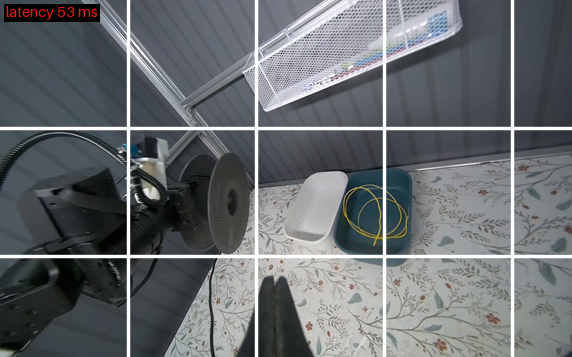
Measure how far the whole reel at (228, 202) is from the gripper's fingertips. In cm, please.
34.1 centimeters.
